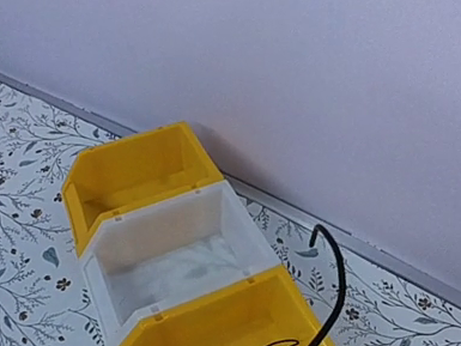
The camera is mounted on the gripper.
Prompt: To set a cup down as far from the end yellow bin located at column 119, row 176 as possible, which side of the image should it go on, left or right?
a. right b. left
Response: a. right

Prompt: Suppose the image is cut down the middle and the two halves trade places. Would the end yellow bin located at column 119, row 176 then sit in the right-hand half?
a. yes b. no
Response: a. yes

